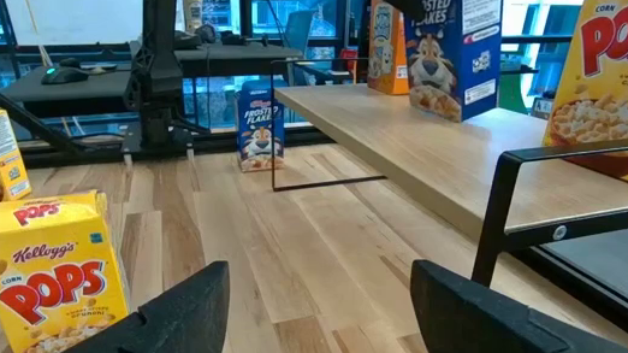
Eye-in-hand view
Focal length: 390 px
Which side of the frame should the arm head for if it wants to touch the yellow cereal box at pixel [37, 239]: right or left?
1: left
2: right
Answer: 1
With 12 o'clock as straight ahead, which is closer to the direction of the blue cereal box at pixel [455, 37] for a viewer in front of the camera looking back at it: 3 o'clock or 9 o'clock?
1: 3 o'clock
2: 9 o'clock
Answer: 2
